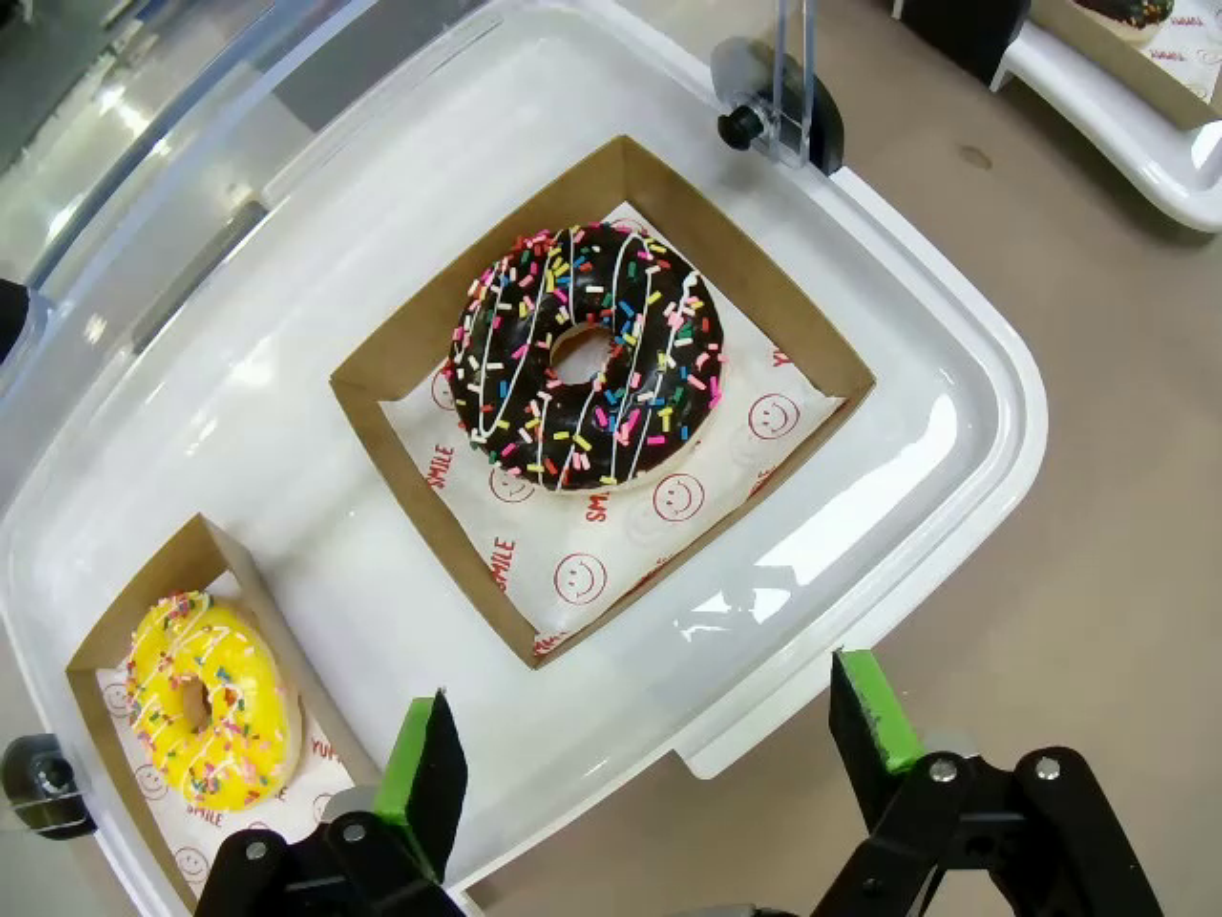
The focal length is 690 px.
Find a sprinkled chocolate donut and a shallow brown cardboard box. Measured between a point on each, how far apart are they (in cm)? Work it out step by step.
Sprinkled chocolate donut: at (592, 434), depth ≈ 20.8 cm
Shallow brown cardboard box: at (621, 170), depth ≈ 24.0 cm
Offset across the image ≈ 10.0 cm
Depth offset = 24.0 - 20.8 = 3.2 cm
Straight-line distance = √(offset across the image² + depth offset²) = √(10.0² + 3.2²) = 10.5 cm
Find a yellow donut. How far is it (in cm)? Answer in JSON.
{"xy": [214, 711], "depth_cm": 22.6}
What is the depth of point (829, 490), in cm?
22.8
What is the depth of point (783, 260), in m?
0.237
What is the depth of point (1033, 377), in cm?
20.4
